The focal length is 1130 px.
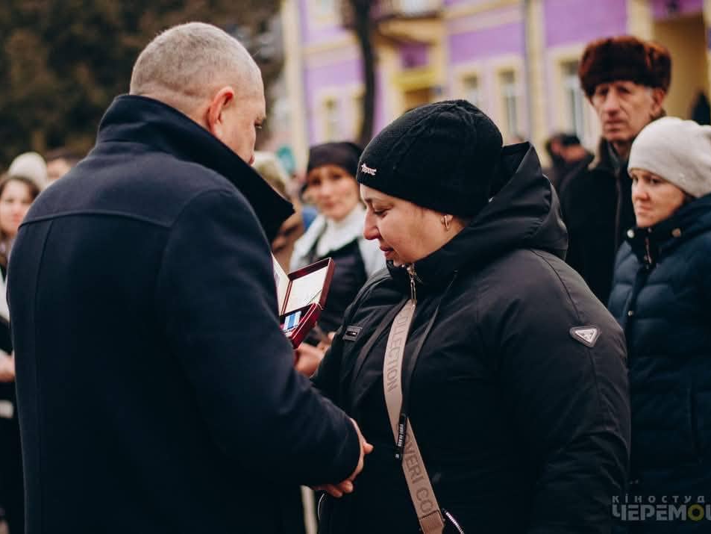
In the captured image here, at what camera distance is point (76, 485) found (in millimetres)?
2528

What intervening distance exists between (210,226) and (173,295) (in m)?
0.17

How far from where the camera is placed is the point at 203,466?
251 cm

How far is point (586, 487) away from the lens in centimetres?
251

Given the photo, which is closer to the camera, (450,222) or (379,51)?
(450,222)

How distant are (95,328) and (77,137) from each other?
69.3 feet

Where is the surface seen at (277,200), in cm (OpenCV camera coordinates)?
(-19, -16, 272)

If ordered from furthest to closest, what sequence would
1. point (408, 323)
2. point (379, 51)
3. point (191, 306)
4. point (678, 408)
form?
point (379, 51) > point (678, 408) > point (408, 323) > point (191, 306)

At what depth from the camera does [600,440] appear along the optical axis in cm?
253

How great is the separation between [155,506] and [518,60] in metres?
21.8

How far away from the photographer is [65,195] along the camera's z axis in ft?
8.45

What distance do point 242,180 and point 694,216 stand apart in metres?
1.98

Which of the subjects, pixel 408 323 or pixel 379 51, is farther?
pixel 379 51

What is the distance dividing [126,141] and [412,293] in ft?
2.66

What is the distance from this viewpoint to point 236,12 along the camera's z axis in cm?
2453

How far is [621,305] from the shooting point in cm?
412

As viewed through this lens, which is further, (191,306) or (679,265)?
(679,265)

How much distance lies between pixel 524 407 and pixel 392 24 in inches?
967

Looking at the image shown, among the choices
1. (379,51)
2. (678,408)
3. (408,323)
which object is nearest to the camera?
(408,323)

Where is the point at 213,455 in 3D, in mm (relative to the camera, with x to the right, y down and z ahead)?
(-320, 424, 2526)

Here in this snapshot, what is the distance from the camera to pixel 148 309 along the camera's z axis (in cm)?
242

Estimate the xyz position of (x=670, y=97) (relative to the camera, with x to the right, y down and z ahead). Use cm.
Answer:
(543, -292, 1950)

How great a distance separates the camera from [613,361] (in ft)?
8.55
